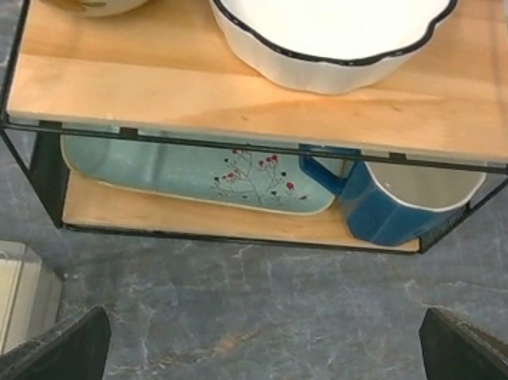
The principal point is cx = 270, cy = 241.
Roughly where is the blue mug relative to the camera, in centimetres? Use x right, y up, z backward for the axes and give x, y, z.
(7.6, 2.3, -34.9)
